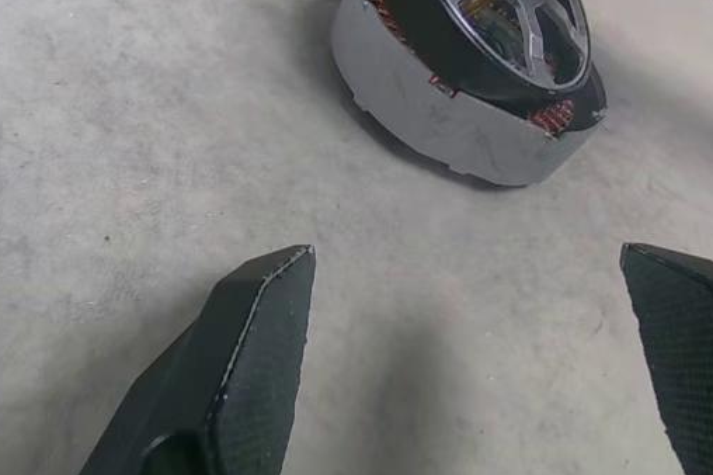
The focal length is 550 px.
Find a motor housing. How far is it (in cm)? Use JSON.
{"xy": [435, 127], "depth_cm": 13.1}
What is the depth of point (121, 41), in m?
0.118
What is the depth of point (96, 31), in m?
0.116
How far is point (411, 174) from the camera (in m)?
0.137
